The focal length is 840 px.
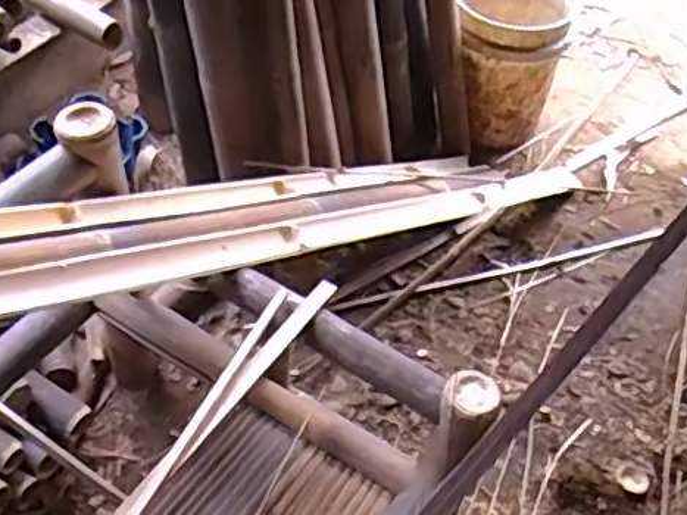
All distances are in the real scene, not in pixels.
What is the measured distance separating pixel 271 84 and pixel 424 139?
2.010 ft

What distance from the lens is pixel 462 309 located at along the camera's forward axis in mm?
1772

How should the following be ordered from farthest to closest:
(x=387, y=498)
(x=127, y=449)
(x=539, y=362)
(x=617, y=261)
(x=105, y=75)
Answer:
(x=105, y=75), (x=617, y=261), (x=539, y=362), (x=127, y=449), (x=387, y=498)

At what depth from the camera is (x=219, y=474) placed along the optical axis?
3.792 ft

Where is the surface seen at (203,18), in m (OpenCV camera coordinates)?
(-0.236, -0.404, 1.423)

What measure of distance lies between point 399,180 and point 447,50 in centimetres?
36.5

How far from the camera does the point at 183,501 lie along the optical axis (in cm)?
112.4

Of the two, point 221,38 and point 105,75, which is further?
point 105,75

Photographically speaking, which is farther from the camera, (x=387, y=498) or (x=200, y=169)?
(x=200, y=169)

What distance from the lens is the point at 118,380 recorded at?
61.28 inches

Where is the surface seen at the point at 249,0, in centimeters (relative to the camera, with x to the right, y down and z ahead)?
(-15.9, -43.4, 142.1)

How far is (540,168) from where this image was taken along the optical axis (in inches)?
80.68

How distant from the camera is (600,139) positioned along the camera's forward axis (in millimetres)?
2151

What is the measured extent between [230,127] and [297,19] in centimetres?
22.6

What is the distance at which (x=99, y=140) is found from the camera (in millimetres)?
1175

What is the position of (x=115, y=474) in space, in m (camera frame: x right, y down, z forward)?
(-0.401, 0.382, 1.483)

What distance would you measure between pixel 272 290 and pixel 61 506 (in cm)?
59.4

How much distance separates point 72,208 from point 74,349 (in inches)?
20.09

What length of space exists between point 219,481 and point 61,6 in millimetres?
1275

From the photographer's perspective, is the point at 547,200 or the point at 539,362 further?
the point at 547,200

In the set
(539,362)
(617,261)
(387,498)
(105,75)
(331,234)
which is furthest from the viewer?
(105,75)

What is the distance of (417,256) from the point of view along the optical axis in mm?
1828

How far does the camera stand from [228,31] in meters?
1.440
